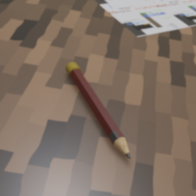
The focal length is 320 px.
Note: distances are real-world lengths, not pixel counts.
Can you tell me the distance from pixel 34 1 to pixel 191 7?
0.18 m

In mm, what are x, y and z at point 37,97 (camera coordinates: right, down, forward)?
(-41, 0, 232)

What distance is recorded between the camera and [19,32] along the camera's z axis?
29.8 centimetres

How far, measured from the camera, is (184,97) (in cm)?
24.7

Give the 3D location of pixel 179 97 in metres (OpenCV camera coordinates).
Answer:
(0.063, 0.000, 0.247)

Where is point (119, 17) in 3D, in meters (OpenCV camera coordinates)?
(0.023, -0.085, 0.343)

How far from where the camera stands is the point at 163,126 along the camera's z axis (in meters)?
0.22

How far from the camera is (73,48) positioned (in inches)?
11.26

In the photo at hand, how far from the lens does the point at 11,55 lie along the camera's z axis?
268 millimetres

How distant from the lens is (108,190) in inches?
6.99

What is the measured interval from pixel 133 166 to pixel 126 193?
0.02 metres

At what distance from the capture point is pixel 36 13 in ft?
1.08

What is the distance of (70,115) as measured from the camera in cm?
22.1

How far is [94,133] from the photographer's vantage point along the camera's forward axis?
21.0 centimetres
